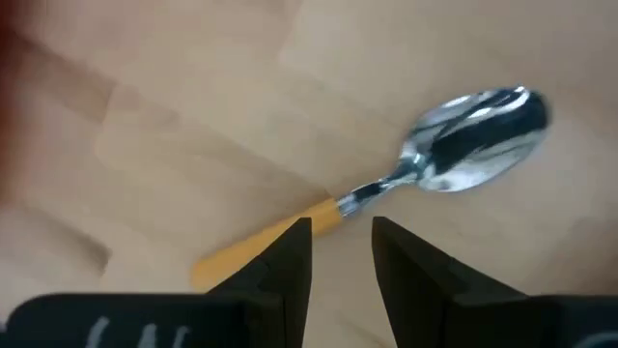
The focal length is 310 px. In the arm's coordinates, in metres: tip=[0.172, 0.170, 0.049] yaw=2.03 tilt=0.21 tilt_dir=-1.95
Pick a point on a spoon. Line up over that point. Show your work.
Spoon: pixel (454, 159)
Spot straight below the gripper: (345, 196)
Error right in the picture: about 0.049 m
Error up in the picture: about 0.018 m
Picture right, in the arm's axes = (cos(yaw), sin(yaw)) = (cos(2.03), sin(2.03)) = (-0.443, 0.896)
Picture up, in the arm's axes = (-sin(yaw), cos(yaw)) = (-0.896, -0.443)
Move = error right * picture right + error up * picture up = 0.049 * (-0.443, 0.896) + 0.018 * (-0.896, -0.443) = (-0.038, 0.036) m
New position = tip + move = (0.172, 0.170) + (-0.038, 0.036) = (0.134, 0.206) m
Distance to move = sqrt((-0.038)^2 + 0.036^2) = 0.052 m
Lined up to begin with (within 0.02 m)? 0.052 >= 0.02, so no
